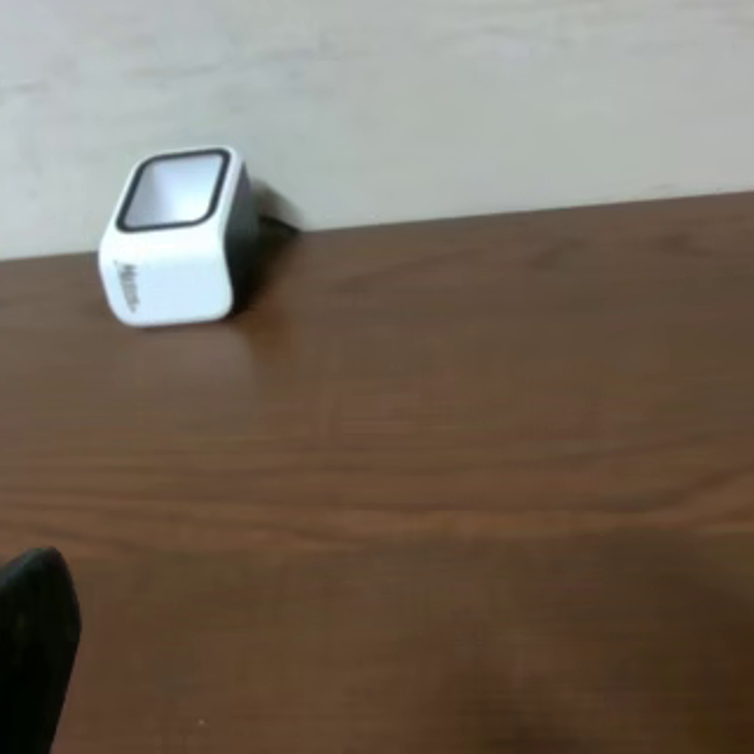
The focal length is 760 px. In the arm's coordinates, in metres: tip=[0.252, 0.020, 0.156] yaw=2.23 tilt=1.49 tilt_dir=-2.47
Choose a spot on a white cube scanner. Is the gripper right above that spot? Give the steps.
White cube scanner: pixel (181, 230)
Going straight down, the gripper lands: below the image
Offset right in the image ≈ -0.185 m
Offset up in the image ≈ 0.381 m
Image right, in the arm's axes = (cos(yaw), sin(yaw)) = (cos(2.23), sin(2.23)) = (-0.612, 0.790)
Image up, in the arm's axes = (-sin(yaw), cos(yaw)) = (-0.790, -0.612)
Move = offset right × image right + offset up × image up = -0.185 × (-0.612, 0.790) + 0.381 × (-0.790, -0.612) = (-0.188, -0.379) m
New position = tip + move = (0.252, 0.020) + (-0.188, -0.379) = (0.064, -0.359) m
Distance to move = √((-0.188)² + (-0.379)²) = 0.423 m
Lined up (within 0.02 m)? 0.423 ≥ 0.02, so no
